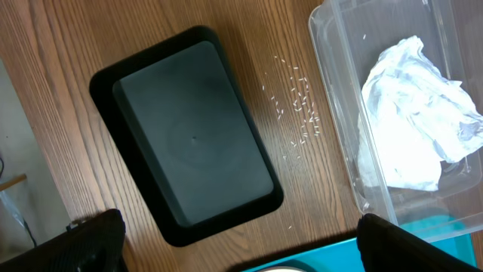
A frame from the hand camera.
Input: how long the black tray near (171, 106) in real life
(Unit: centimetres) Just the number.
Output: 28.7
